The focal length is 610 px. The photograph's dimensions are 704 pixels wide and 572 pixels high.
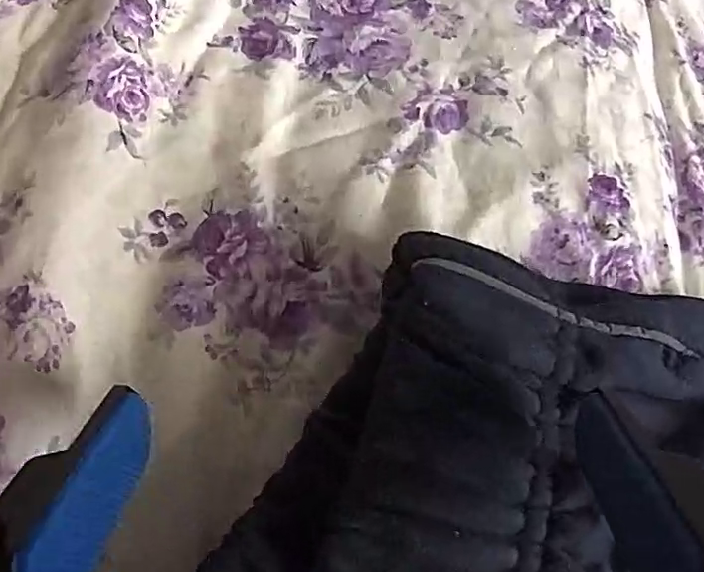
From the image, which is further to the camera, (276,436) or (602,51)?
(602,51)

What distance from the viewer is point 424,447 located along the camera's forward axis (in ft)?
0.375

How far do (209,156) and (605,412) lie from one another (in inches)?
4.61

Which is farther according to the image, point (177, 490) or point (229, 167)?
point (229, 167)

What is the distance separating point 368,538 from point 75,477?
52 millimetres

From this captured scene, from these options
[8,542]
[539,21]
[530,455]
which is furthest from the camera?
[539,21]

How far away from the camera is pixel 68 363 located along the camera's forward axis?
129 mm

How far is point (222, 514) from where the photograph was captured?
12.7 cm

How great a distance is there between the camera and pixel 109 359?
0.133m

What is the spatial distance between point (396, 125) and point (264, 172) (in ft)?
0.133

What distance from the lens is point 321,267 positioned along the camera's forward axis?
15.4cm

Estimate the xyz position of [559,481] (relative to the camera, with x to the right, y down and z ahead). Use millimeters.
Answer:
(41, 40, 115)

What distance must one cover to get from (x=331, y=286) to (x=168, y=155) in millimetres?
56

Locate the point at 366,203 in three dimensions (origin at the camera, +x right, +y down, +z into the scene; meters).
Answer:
(0.004, -0.022, 0.162)

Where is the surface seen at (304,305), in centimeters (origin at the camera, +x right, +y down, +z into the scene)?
(-1.1, 0.5, 14.9)

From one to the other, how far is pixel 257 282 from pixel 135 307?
31 millimetres

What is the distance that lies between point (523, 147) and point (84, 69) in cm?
13.1

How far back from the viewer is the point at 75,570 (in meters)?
0.076

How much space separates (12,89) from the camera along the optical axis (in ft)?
0.508

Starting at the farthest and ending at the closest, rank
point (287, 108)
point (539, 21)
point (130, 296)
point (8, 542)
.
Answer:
1. point (539, 21)
2. point (287, 108)
3. point (130, 296)
4. point (8, 542)

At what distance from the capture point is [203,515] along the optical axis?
0.412 ft

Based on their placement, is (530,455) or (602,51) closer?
(530,455)

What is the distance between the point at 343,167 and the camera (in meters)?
0.165
